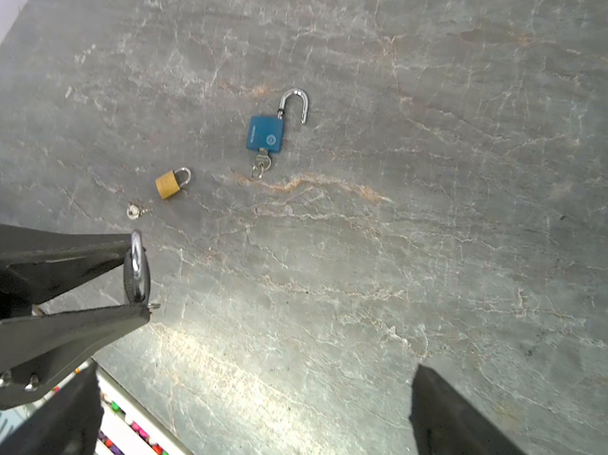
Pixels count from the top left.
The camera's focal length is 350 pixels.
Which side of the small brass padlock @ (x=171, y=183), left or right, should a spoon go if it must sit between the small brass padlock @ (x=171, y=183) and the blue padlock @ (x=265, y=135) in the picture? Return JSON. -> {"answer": "right"}
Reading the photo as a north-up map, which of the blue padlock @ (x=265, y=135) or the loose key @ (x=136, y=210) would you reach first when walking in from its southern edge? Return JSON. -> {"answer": "the loose key"}
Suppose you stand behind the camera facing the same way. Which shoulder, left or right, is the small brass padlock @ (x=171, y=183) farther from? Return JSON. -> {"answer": "right"}
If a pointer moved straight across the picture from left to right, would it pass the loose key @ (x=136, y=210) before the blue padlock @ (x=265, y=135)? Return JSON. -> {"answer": "yes"}
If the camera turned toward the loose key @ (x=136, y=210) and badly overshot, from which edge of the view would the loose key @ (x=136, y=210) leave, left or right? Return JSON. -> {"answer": "right"}
